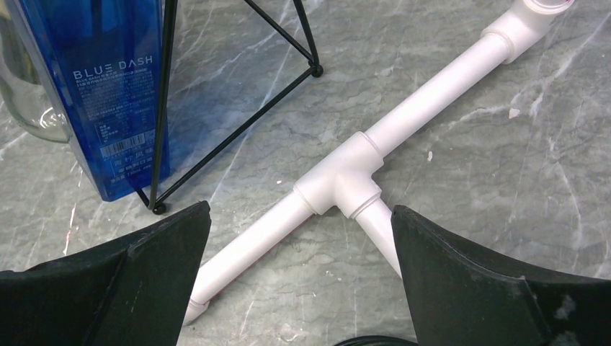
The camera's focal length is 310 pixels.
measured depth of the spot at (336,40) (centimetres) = 29.2
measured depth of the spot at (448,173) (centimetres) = 25.3
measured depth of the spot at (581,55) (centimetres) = 25.0
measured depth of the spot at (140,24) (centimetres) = 16.8
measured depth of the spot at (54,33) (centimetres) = 14.5
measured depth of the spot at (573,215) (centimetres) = 23.1
